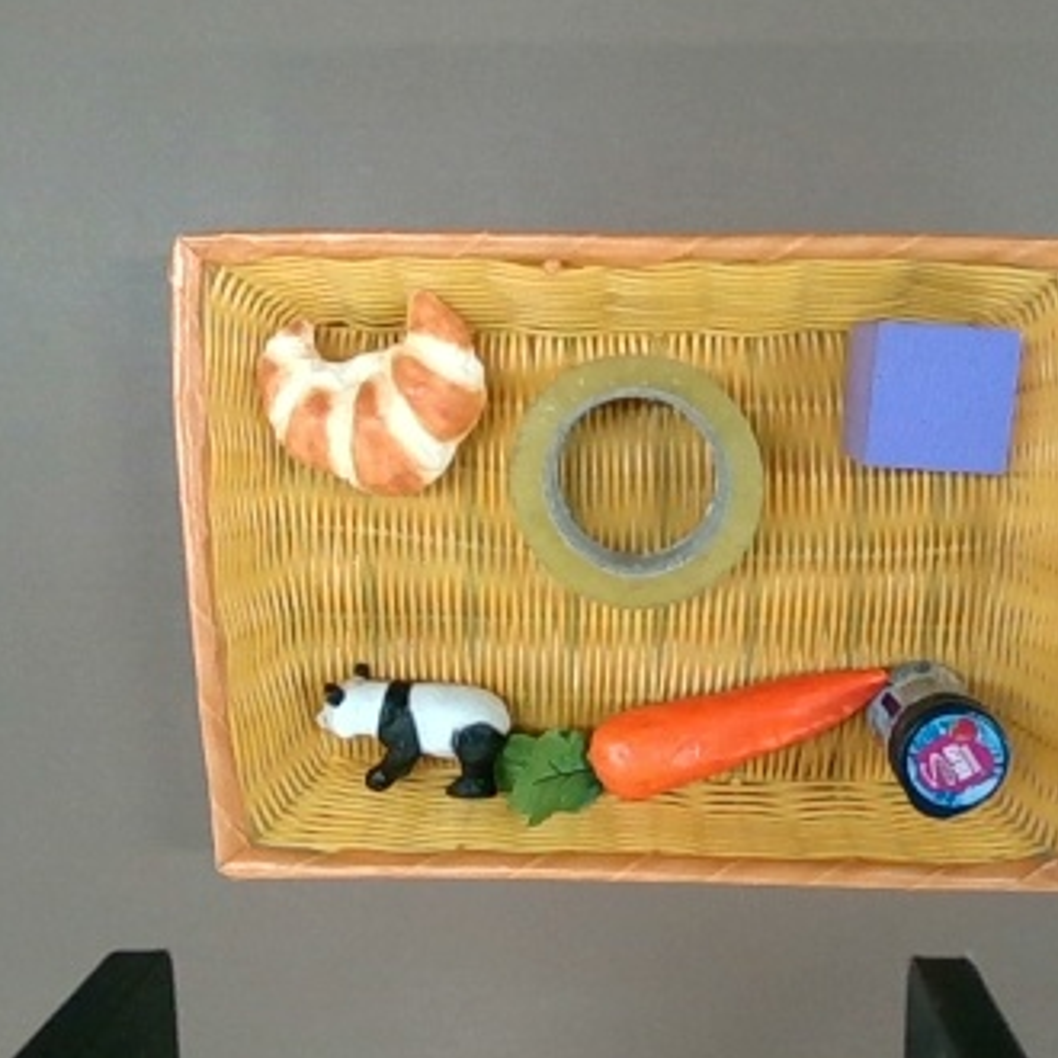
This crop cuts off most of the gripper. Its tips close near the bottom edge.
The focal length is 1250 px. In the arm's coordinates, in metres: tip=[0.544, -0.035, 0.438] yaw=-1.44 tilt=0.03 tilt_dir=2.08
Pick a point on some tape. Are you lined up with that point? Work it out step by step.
Tape: pixel (620, 578)
Going straight down, the gripper lands at: (620, 602)
Gap right in the image ≈ 0.001 m
Gap up in the image ≈ 0.016 m
Image right, in the arm's axes = (cos(yaw), sin(yaw)) = (cos(-1.44), sin(-1.44)) = (0.130, -0.991)
Image up, in the arm's axes = (-sin(yaw), cos(yaw)) = (0.991, 0.130)
Move = gap right · image right + gap up · image up = 0.001 · (0.130, -0.991) + 0.016 · (0.991, 0.130) = (0.016, 0.001) m
Target = tip + move = (0.544, -0.035) + (0.016, 0.001) = (0.560, -0.034) m
Length of the move = √(0.016² + 0.001²) = 0.016 m
Lined up (within 0.02 m)? 0.016 < 0.02, so yes
